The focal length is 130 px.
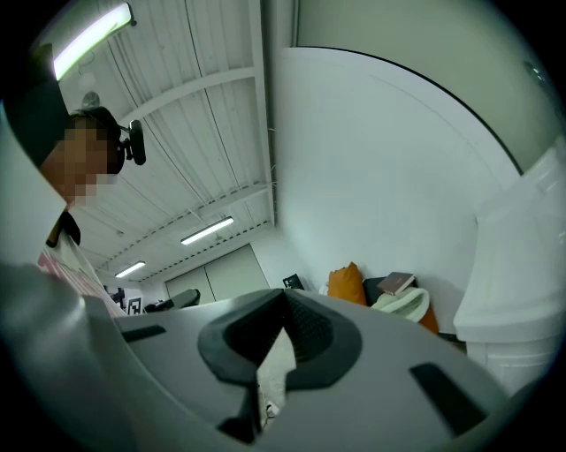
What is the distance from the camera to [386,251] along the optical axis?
2.551 ft

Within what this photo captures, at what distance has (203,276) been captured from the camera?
11.390ft

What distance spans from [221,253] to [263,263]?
1302 mm

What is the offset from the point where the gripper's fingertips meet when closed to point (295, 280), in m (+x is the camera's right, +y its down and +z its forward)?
(0.310, 1.314, 2.834)

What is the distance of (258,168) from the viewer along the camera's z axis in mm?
2207

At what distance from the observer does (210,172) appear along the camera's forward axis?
5.850ft

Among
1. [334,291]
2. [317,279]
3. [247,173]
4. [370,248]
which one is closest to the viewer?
[370,248]

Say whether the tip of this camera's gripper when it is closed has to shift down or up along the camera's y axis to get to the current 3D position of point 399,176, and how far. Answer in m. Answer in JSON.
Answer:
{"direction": "up", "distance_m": 0.284}

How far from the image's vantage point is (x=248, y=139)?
1678 mm

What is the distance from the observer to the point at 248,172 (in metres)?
2.171

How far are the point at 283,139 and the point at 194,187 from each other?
151.2cm

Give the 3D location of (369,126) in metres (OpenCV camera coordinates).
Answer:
(0.460, -0.508, 0.544)

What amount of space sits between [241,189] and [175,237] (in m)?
1.837

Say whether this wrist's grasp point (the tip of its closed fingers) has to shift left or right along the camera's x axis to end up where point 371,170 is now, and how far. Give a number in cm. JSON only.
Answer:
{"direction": "right", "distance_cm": 53.0}

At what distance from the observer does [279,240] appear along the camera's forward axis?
386.8cm

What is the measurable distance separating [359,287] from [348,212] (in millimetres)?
665

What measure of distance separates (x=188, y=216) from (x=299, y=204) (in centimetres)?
200.2

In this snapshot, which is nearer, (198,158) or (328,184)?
(328,184)

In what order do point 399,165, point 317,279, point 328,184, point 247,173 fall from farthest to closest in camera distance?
point 317,279 > point 247,173 > point 328,184 > point 399,165

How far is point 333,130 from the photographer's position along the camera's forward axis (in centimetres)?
77.4

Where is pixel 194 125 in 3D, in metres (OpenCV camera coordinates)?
(-1.011, -1.098, 1.151)

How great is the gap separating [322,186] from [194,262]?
4.084 meters

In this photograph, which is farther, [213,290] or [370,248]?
[213,290]

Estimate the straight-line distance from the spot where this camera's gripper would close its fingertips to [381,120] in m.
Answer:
0.820

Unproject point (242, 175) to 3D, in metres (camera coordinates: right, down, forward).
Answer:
(-0.684, -0.798, 2.153)

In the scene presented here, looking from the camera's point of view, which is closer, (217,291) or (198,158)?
(198,158)

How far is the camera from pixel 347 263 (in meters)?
1.317
